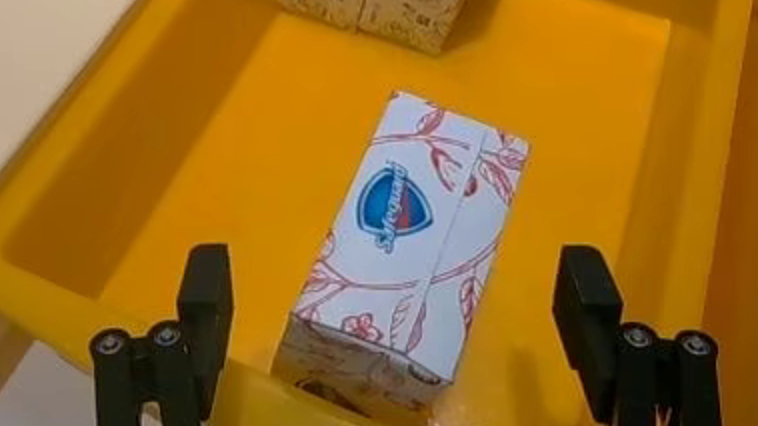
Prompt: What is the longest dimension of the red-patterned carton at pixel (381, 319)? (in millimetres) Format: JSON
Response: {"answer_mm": 72}

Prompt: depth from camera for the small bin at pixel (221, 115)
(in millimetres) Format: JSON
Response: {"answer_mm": 305}

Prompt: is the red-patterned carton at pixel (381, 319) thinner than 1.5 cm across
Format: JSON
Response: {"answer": false}

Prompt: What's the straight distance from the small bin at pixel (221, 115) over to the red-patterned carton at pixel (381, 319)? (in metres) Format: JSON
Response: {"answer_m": 0.164}

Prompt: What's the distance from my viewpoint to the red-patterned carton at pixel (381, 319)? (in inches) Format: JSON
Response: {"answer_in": 6.1}

